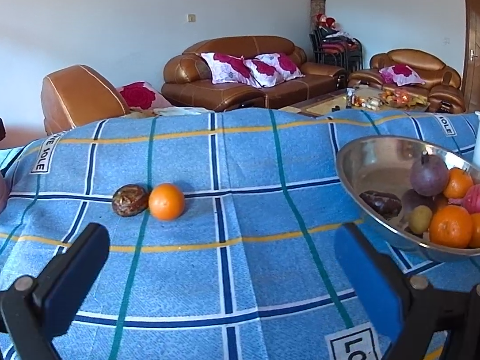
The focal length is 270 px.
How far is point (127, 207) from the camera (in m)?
0.265
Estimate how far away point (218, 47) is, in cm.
269.7
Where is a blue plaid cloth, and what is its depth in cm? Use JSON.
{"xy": [222, 311], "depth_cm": 16.5}
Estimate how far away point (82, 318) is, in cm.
15.2
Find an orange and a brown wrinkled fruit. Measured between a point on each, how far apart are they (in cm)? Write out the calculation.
Orange: at (165, 202), depth ~ 25.5 cm
Brown wrinkled fruit: at (129, 202), depth ~ 26.6 cm
Difference across the image ~ 4.2 cm
Depth difference = 26.6 - 25.5 = 1.1 cm
Straight-line distance = sqrt(difference across the image**2 + depth difference**2) = sqrt(4.2**2 + 1.1**2) = 4.3 cm
